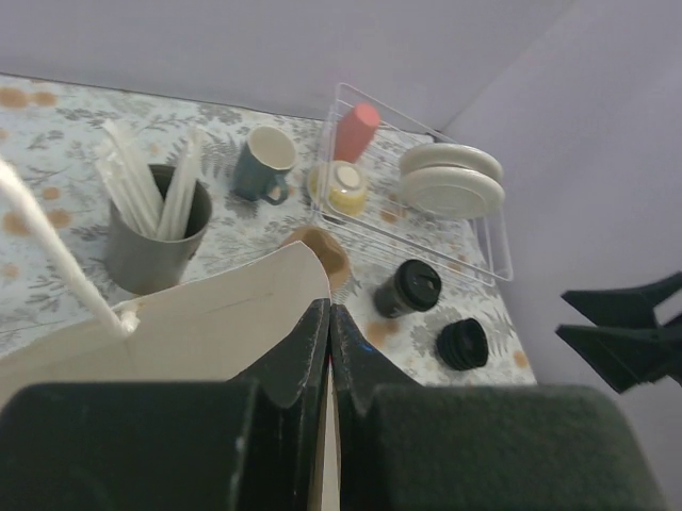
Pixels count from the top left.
> Does the cup located at (266,160) surpass 50 mm in width?
Yep.
> Measure longest side of the cup located at (266,160).
118 mm.
> distance from camera to the cup located at (266,160)?
623 mm.
